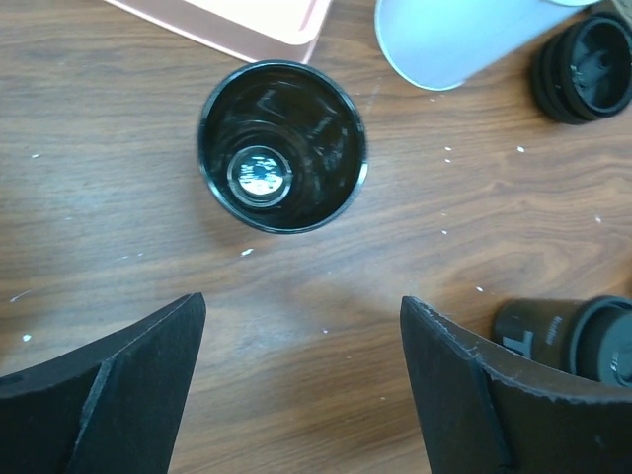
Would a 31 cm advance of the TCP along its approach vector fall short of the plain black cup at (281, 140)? no
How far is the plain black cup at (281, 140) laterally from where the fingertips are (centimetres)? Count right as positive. -1.8
